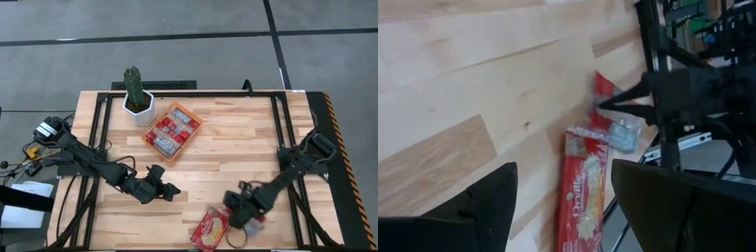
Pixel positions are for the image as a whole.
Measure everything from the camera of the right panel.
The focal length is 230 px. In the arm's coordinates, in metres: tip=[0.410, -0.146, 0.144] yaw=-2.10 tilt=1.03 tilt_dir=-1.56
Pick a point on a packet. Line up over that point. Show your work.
Packet: pixel (621, 131)
Spot straight below the gripper: (417, 165)
Offset right in the image ~ 0.300 m
Offset up in the image ~ 0.047 m
Image right, in the arm's axes = (cos(yaw), sin(yaw)) = (cos(-2.10), sin(-2.10)) = (-0.505, -0.863)
Image up, in the arm's axes = (-sin(yaw), cos(yaw)) = (0.863, -0.505)
Move = offset right * image right + offset up * image up = 0.300 * (-0.505, -0.863) + 0.047 * (0.863, -0.505) = (-0.111, -0.283) m
Target = tip + move = (0.410, -0.146) + (-0.111, -0.283) = (0.299, -0.429) m
Distance to move = sqrt((-0.111)**2 + (-0.283)**2) = 0.304 m
Lined up to begin with (within 0.02 m)? 0.304 >= 0.02, so no
